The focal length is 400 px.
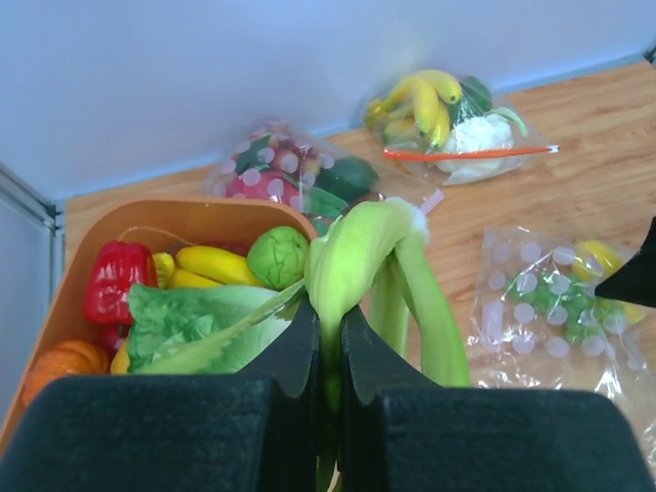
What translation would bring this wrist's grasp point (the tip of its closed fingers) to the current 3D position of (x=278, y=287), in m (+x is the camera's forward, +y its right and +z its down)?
(0.286, -0.060, 0.021)

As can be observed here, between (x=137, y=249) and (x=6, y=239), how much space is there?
1.038 feet

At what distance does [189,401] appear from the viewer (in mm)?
32

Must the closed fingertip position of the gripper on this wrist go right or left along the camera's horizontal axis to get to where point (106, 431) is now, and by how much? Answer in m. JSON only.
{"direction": "left", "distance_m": 0.016}

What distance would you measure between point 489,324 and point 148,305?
43.1 cm

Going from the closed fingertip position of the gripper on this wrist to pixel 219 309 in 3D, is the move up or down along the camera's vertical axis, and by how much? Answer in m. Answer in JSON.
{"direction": "down", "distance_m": 0.034}

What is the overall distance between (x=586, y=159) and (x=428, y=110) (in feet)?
1.04

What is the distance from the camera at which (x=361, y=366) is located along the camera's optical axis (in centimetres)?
8.0

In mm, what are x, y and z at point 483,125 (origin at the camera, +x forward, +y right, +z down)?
(568, 212, -176)

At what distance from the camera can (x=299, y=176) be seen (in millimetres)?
564

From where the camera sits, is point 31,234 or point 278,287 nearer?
point 278,287

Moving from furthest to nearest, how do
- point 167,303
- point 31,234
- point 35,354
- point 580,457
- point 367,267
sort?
point 31,234 > point 35,354 > point 167,303 > point 367,267 > point 580,457

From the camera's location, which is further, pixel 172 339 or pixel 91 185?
pixel 91 185

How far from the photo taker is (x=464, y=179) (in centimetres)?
61.7

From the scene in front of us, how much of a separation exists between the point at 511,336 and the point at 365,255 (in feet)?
1.62

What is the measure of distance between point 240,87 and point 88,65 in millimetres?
192

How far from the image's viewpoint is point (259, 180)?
55.2 centimetres

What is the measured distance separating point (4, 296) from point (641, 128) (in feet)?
3.43

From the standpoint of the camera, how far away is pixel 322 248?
0.412ft

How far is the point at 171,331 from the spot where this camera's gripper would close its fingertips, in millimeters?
233

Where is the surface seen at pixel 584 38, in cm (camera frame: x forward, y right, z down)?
(70.5, 44.6, -37.6)

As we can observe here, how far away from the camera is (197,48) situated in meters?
0.51

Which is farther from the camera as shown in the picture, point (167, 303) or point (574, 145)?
point (574, 145)

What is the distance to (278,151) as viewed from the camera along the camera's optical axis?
568 millimetres

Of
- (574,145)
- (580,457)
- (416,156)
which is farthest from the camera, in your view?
(574,145)

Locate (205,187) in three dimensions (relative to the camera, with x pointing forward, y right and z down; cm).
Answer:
(58.0, -18.8, -9.0)

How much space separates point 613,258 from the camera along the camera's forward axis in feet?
1.78
